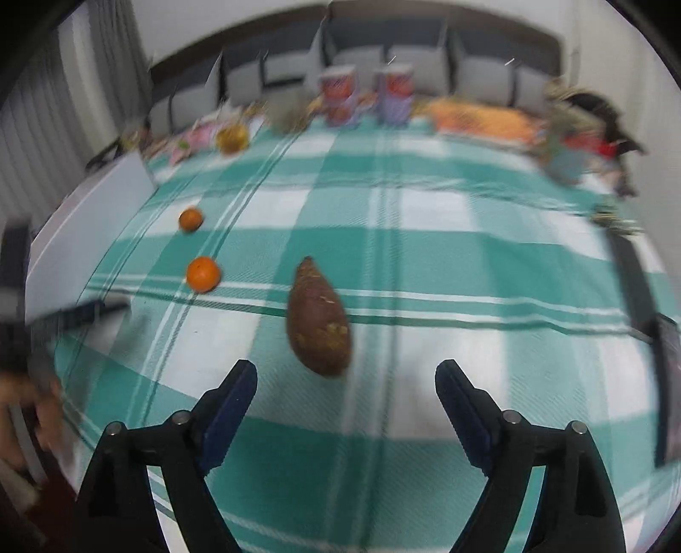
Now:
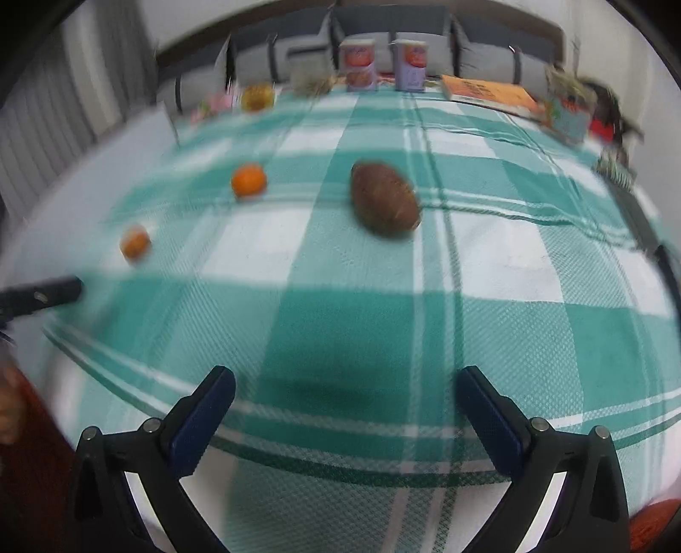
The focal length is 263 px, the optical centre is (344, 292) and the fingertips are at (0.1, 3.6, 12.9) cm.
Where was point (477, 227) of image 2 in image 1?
[427, 349]
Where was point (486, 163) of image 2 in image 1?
[459, 241]
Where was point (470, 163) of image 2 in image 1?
[440, 243]
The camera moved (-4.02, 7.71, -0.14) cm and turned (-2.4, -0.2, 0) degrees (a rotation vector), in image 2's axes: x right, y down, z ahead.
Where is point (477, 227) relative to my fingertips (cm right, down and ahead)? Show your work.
In image 1: (427, 349)
Lens distortion: too large to triangulate
Estimated depth ~ 16.6 cm
Right of the camera ~ 9.5 cm
Down from the camera ~ -4.6 cm
Offset = (right, down, depth) - fingertips = (9.5, -4.6, 16.6) - (0.1, 3.6, 12.9) = (9.4, -8.2, 3.7) cm
Between the fingers? no
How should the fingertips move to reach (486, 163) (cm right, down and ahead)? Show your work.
In image 1: (459, 241)
Lens distortion: too large to triangulate
Estimated depth ~ 21.7 cm
Right of the camera ~ 14.5 cm
Down from the camera ~ -13.2 cm
Offset = (right, down, depth) - fingertips = (14.5, -13.2, 21.7) - (0.1, 3.6, 12.9) = (14.4, -16.8, 8.8) cm
Between the fingers? no
